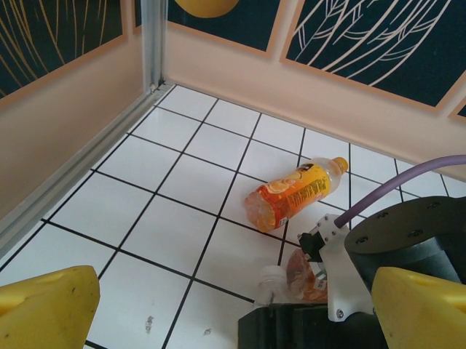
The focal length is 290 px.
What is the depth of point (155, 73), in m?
0.656
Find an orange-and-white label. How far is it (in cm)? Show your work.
Position in the image: (288, 194)
Opposite edges: (288, 175), (304, 206)
Size in pixels = sqrt((304 - 288)**2 + (206 - 175)**2) = 35 px
Real size ~ 5.0 cm
Depth = focal length * real size / size in pixels = 290 * 5.0 / 35 = 41.4 cm
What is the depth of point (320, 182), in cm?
42.8
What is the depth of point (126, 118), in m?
0.548
